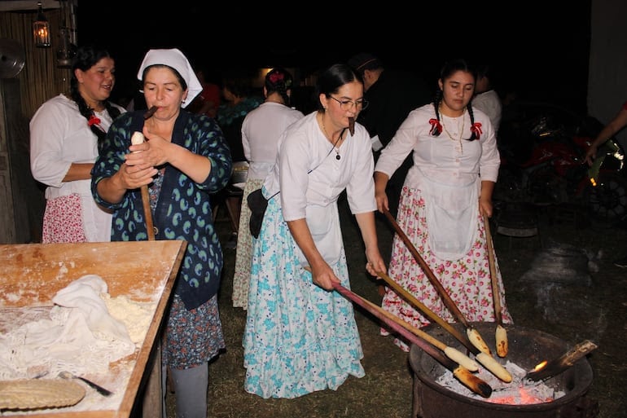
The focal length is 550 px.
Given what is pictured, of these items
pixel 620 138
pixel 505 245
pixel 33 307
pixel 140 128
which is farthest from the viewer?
pixel 620 138

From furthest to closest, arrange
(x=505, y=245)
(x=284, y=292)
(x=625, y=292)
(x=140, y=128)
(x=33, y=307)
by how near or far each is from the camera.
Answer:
(x=505, y=245) → (x=625, y=292) → (x=284, y=292) → (x=140, y=128) → (x=33, y=307)

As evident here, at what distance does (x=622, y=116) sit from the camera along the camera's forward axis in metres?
5.36

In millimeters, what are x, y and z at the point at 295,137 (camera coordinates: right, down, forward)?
(-97, -398, 3068)

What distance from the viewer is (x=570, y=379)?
2.59 metres

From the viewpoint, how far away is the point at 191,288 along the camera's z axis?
2627mm

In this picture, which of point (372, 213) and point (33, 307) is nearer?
point (33, 307)

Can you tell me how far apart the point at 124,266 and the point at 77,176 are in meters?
1.23

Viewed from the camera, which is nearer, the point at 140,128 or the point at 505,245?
the point at 140,128

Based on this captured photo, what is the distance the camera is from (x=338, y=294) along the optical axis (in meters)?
3.55

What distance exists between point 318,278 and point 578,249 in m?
4.14

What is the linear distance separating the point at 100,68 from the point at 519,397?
9.52 ft

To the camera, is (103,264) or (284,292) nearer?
(103,264)

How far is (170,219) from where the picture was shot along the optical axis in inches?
100

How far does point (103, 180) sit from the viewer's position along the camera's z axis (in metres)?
2.44

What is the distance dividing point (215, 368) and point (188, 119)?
2.09 meters

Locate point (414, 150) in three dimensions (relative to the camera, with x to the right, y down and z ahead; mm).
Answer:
(744, -434, 4082)

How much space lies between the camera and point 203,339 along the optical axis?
2.76 meters

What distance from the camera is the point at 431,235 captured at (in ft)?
13.4

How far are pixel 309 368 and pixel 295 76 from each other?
17.8m

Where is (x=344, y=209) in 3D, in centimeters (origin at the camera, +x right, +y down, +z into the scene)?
(50, 1, 886)

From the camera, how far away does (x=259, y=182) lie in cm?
484

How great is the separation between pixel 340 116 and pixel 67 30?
11.7ft
